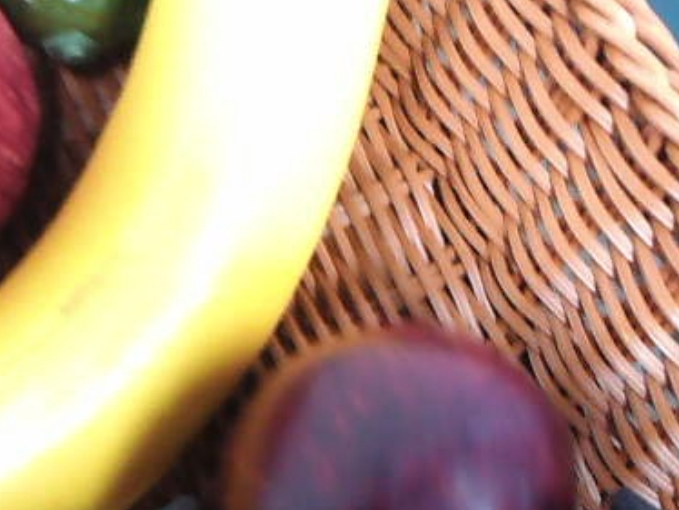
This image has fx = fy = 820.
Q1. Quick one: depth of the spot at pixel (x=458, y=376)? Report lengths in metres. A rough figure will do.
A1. about 0.11 metres

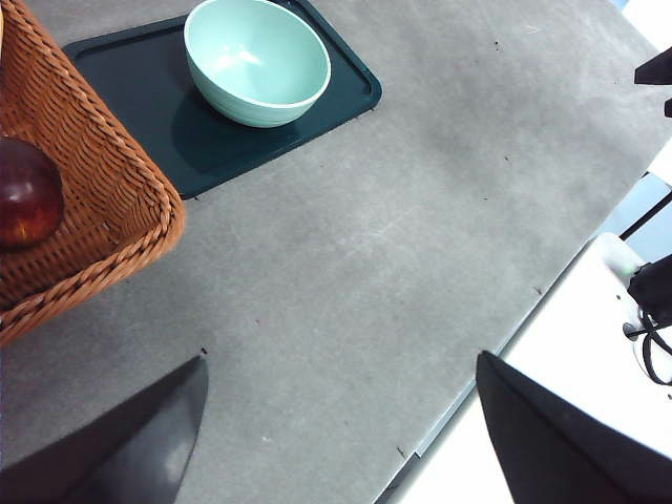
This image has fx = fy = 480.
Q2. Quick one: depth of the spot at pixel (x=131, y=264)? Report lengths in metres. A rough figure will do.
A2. about 0.28 metres

